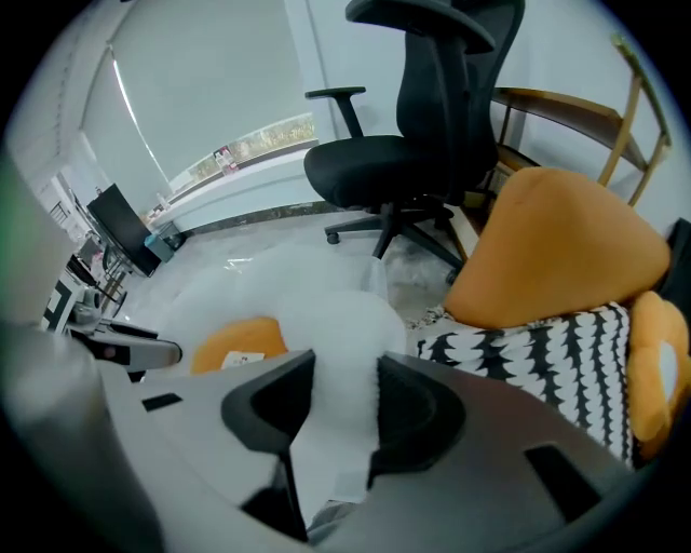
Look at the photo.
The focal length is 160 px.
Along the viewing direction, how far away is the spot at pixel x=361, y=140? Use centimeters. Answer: 49.9 centimeters
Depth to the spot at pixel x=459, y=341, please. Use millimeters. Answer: 156 millimeters
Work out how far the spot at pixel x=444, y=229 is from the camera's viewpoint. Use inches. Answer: 31.2 inches
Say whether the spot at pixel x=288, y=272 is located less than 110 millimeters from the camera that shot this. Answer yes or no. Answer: No
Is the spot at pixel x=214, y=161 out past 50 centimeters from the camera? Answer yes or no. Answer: Yes
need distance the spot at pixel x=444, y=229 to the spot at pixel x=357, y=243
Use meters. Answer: 0.482 meters
